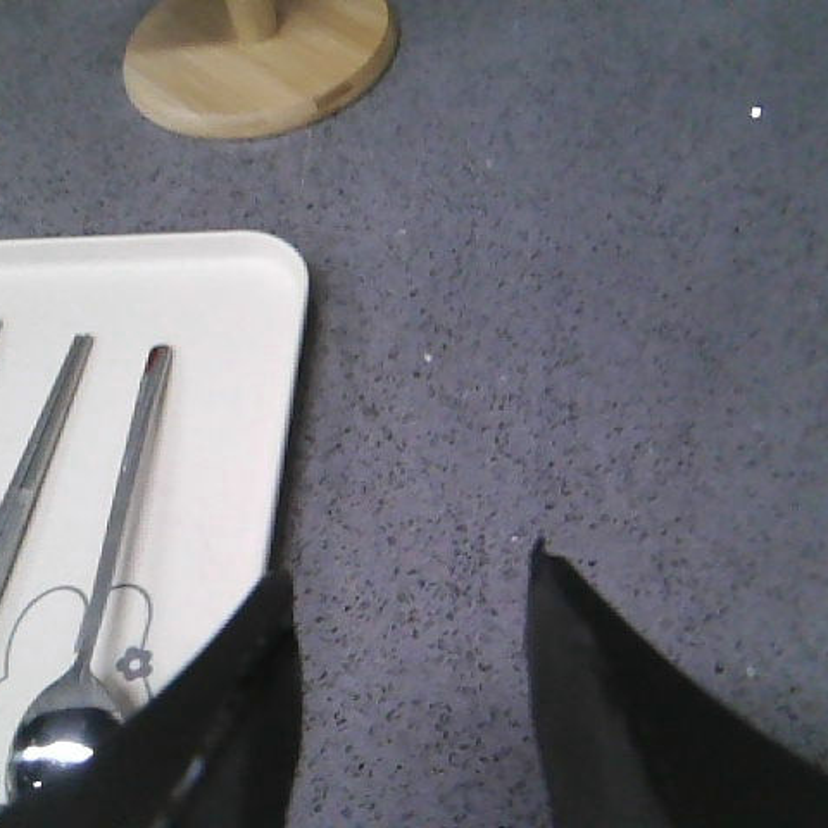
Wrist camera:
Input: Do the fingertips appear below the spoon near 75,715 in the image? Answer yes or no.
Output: no
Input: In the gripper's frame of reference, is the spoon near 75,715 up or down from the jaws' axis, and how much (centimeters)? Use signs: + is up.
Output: -10.8
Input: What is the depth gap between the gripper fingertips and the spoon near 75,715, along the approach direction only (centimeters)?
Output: 10.6
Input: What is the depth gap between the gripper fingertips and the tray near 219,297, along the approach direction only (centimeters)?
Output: 26.1
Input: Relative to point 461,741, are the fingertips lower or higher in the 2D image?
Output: higher
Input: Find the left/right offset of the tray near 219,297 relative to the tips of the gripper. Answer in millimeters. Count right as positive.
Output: -81
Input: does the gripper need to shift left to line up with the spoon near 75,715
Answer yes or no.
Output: yes
